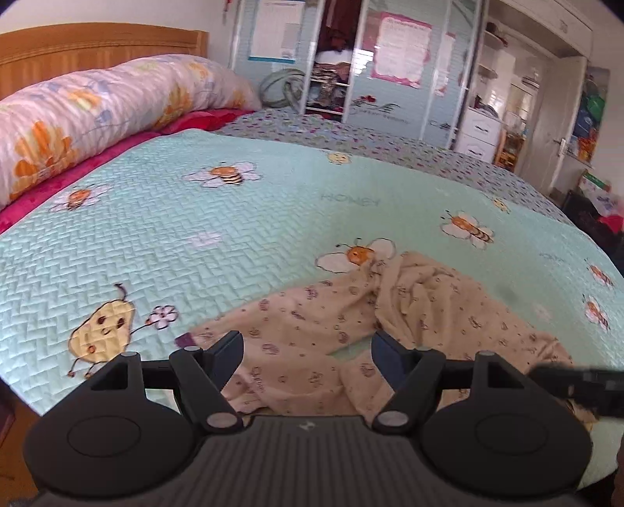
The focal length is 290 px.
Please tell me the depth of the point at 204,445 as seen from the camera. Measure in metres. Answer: ~0.05 metres
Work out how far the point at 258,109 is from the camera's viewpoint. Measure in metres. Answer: ~1.45 metres
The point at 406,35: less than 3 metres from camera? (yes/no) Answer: yes
